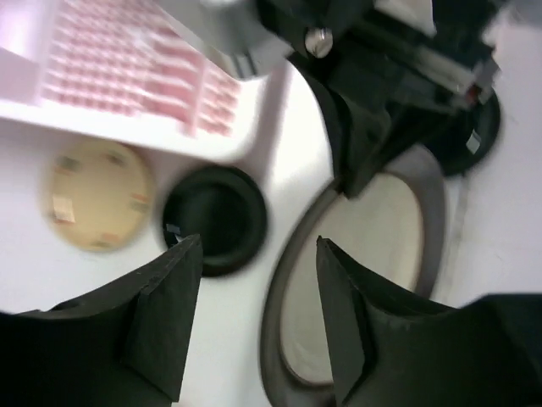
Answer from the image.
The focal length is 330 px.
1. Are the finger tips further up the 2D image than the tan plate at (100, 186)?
No.
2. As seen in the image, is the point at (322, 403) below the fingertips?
Yes.
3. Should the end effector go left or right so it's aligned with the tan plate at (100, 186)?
I'm going with left.
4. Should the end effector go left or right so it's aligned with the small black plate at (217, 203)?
I'm going with left.
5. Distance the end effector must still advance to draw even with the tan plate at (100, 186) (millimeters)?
233mm from the fingertips.
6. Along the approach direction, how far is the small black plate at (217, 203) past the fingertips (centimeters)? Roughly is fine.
20cm.
